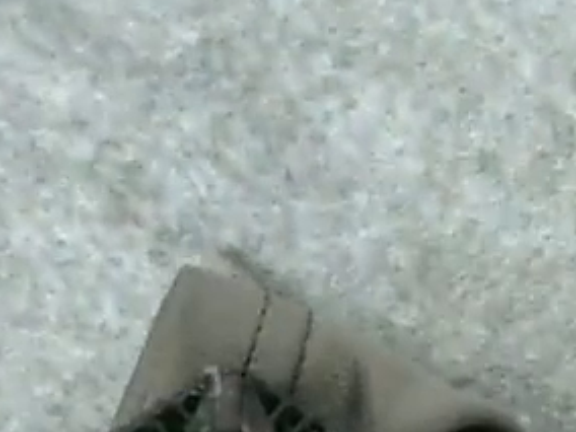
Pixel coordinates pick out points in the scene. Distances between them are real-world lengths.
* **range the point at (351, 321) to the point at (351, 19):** 1.6 inches
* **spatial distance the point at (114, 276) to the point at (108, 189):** 0.5 inches
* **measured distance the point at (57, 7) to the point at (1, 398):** 2.1 inches
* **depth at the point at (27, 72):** 4.8 inches
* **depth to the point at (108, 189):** 4.9 inches
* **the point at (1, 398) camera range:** 5.0 inches
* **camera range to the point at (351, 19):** 4.8 inches
